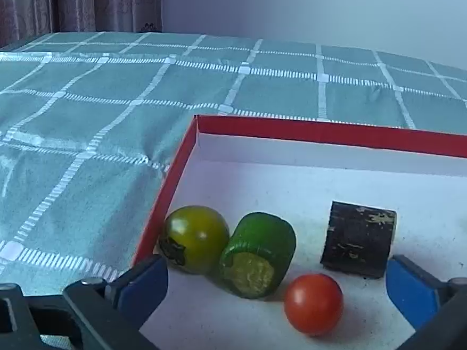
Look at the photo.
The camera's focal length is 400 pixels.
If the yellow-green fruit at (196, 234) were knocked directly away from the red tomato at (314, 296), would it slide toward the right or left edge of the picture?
Left.
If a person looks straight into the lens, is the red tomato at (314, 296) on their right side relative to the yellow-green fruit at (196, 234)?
No.
